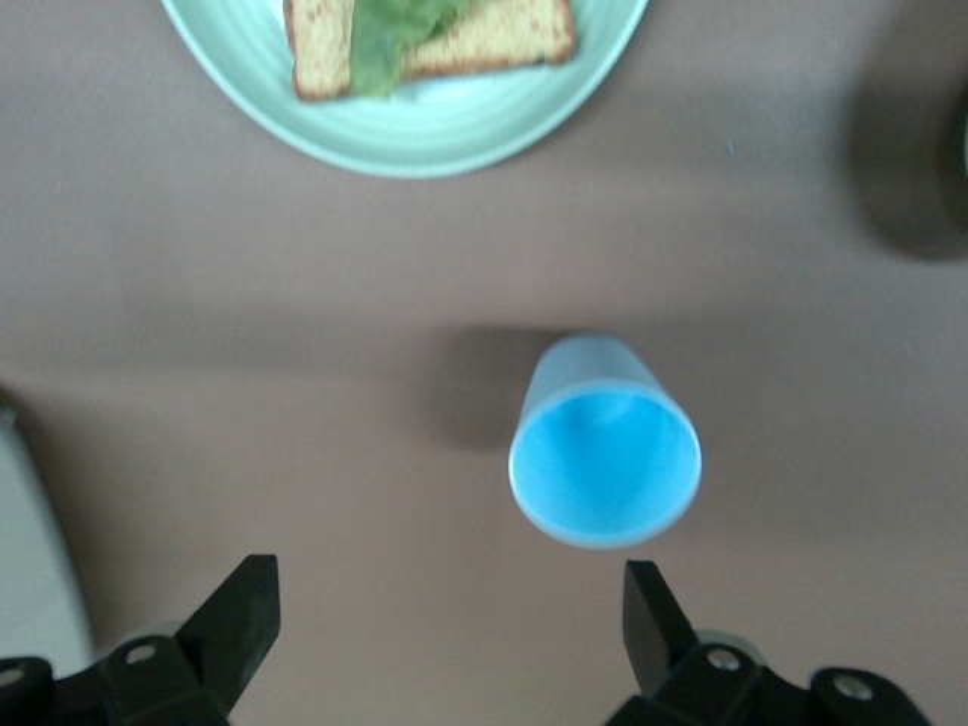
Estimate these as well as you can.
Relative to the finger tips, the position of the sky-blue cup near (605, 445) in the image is higher.
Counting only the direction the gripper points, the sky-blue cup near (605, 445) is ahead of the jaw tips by 0.14 m.
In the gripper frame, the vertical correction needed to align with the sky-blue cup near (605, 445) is 0.01 m up.
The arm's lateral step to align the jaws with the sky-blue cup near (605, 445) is 0.07 m right.
